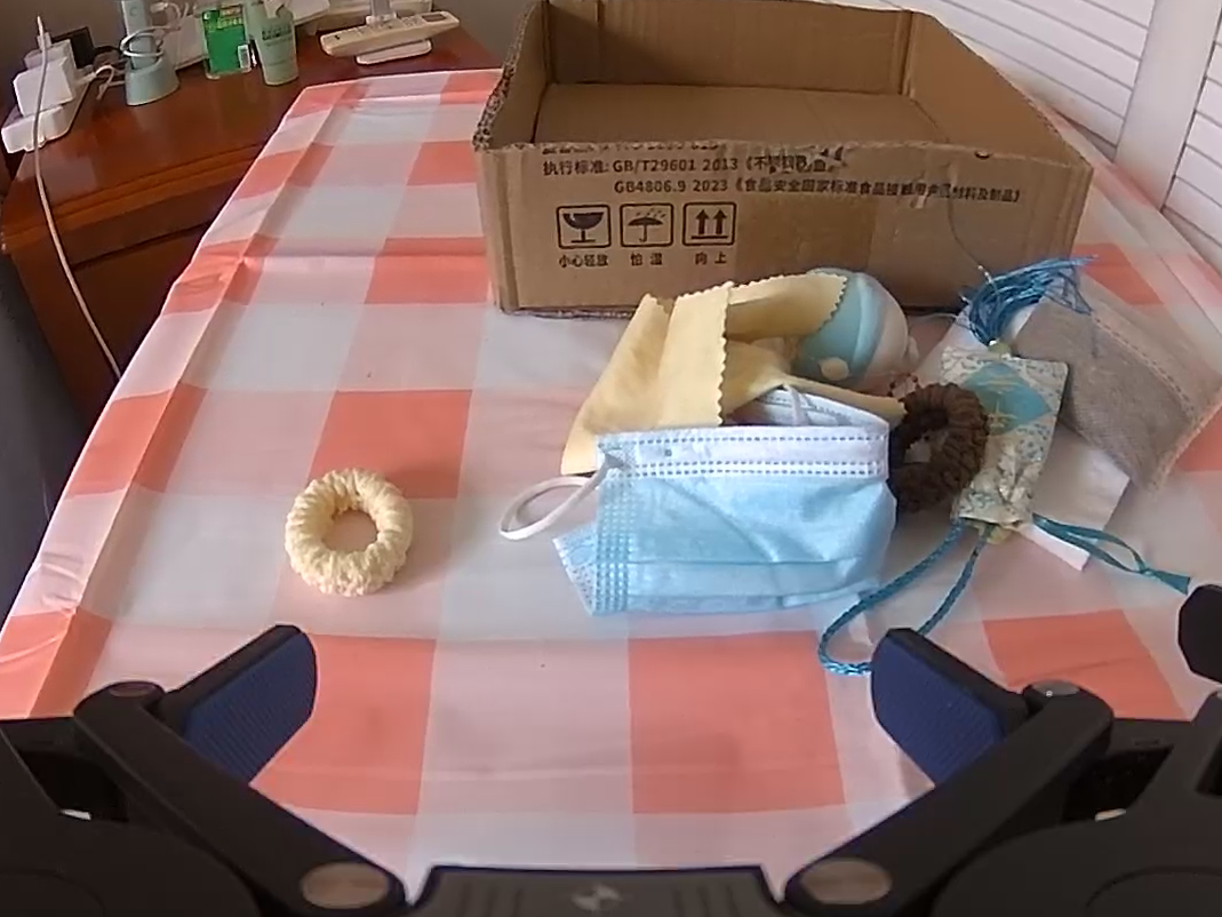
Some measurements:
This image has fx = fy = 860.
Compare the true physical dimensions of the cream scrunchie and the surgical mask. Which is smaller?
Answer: cream scrunchie
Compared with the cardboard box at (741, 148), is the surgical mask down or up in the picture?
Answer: down
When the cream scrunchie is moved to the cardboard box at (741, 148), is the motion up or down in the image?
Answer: up
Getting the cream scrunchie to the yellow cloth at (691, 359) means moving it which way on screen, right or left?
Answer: right
